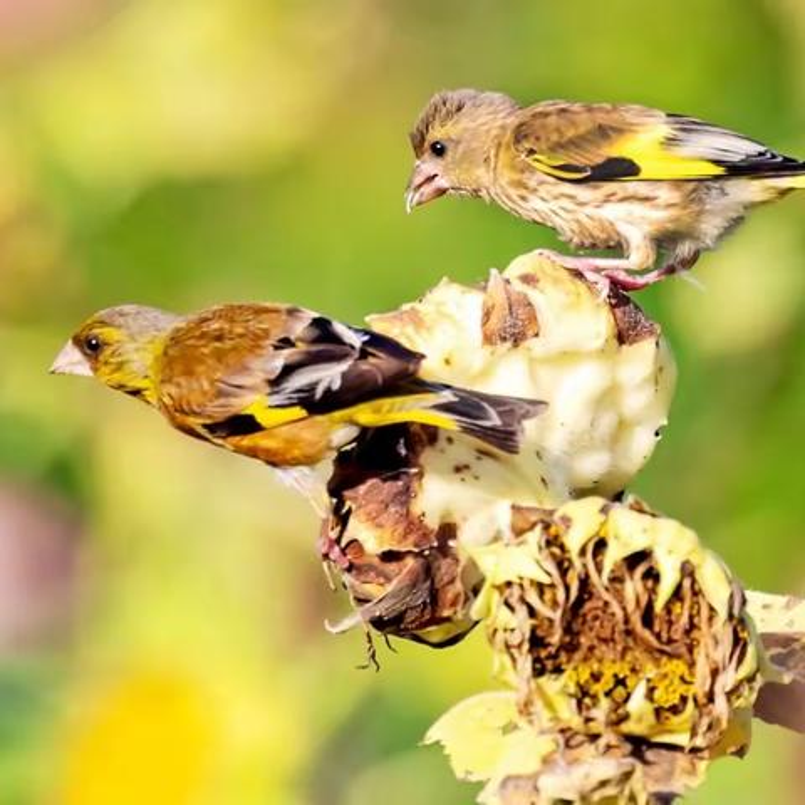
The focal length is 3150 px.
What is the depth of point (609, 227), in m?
0.970
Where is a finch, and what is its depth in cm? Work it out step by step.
Pixel: (279, 381)
Endpoints: (64, 347), (534, 415)
Span in pixels = sqrt((534 - 64)^2 + (415 - 347)^2) = 475 px
True span: about 12.8 cm
Depth = focal length * true span / span in pixels = 3150 * 12.8 / 475 = 84.9 cm
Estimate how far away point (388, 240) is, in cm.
119.4
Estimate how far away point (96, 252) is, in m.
1.229
